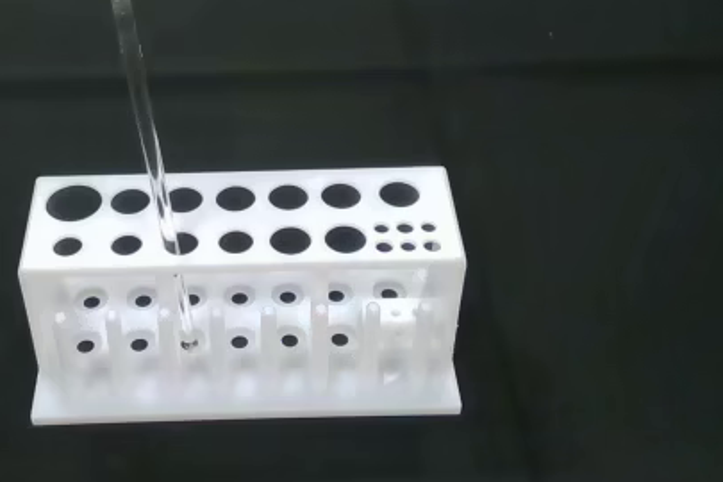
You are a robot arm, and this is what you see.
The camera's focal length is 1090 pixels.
Estimate the actual length of the white test tube rack.
~22.6 centimeters
Could a parallel gripper set to 20 centimeters close around the white test tube rack? Write 1 for yes and 0 for no.
1
